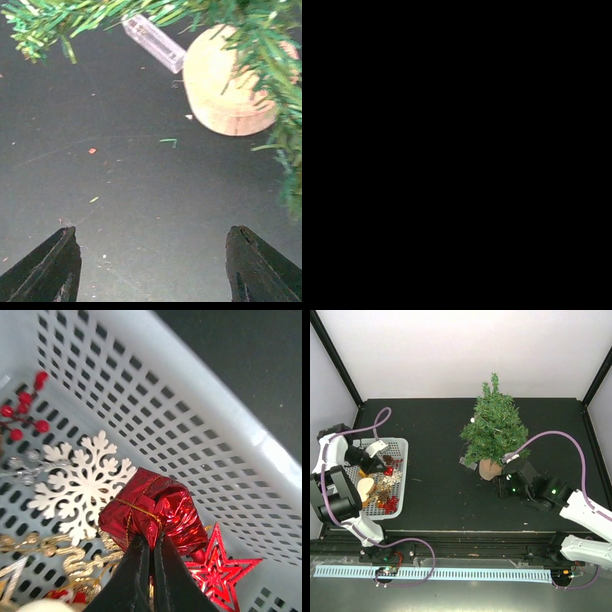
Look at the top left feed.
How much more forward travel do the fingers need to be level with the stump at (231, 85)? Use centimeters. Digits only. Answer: 16.7
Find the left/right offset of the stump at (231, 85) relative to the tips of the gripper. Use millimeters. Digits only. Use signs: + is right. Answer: +65
